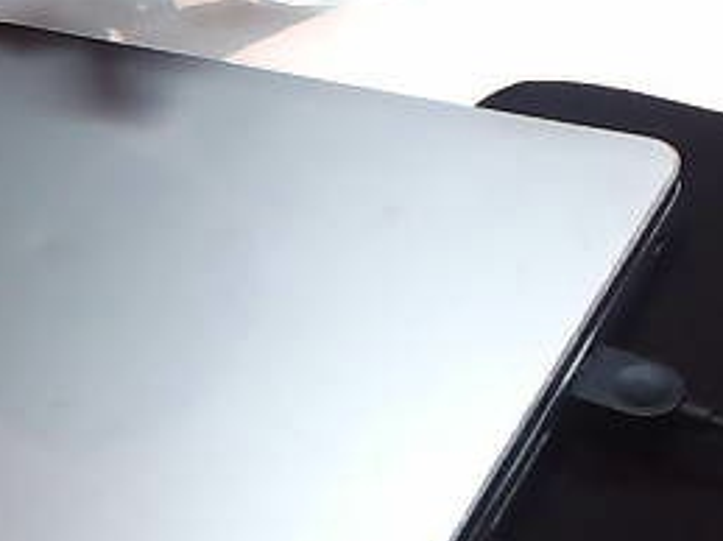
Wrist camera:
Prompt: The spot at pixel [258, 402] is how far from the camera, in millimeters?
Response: 235 millimeters.

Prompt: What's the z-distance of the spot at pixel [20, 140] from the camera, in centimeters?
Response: 31.9 centimeters.

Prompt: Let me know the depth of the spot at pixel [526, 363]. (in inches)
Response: 9.2 inches.

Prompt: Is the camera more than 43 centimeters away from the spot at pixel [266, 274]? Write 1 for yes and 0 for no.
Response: 0

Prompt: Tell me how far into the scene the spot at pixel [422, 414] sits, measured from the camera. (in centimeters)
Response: 22.7 centimeters.

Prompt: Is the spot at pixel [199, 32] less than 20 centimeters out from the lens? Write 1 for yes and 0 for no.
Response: 0

